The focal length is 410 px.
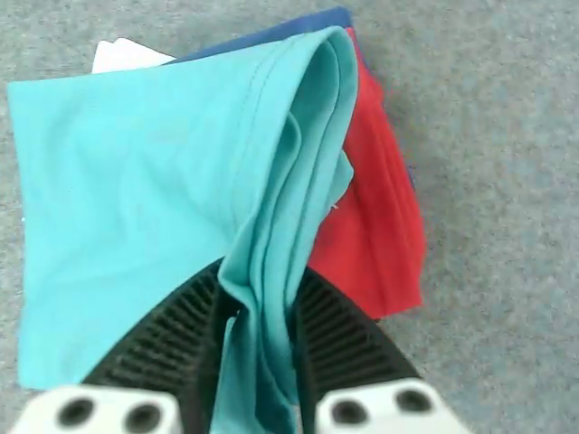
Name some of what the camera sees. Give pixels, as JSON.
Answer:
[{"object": "dark blue shirt", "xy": [263, 37]}, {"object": "teal shirt", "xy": [137, 181]}]

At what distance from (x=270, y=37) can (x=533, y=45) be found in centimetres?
19.0

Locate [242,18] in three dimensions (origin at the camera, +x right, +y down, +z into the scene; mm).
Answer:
(-28, -130, 277)

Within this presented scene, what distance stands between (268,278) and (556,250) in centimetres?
25.3

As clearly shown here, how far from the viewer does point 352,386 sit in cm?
8.1

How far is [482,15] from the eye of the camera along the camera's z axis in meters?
0.29

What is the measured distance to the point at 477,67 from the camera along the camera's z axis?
28.6cm

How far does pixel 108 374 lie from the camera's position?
0.08 m

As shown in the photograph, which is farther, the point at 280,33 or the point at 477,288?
the point at 477,288

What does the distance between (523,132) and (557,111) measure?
3.0cm

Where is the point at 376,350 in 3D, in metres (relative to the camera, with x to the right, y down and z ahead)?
(0.020, 0.031, 0.091)

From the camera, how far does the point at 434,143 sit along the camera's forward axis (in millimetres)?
282

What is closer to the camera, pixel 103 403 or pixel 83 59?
pixel 103 403

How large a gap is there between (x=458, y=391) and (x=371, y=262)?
0.13 metres

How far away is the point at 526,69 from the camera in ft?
0.95

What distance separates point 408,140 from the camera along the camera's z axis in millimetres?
280

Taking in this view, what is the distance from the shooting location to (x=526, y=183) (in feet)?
0.93

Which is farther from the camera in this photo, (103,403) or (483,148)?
(483,148)
